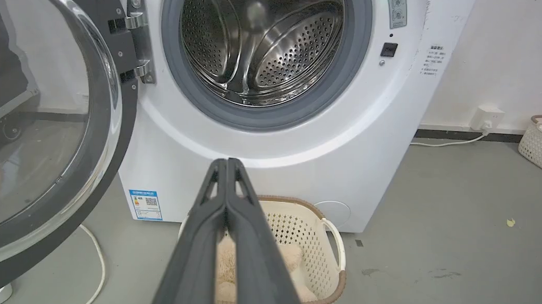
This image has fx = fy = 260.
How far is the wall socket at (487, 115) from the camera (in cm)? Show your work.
True span ≈ 11.0 cm
Opposite edges: (480, 130), (493, 106)
Span in the image = √((493 - 480)² + (130 - 106)²) = 27 px
Distance = focal length · true span / span in the image = 260 · 11.0 / 27 = 105.9 cm
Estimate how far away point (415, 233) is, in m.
0.70
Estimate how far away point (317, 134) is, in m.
0.51
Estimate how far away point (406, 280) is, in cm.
59.6
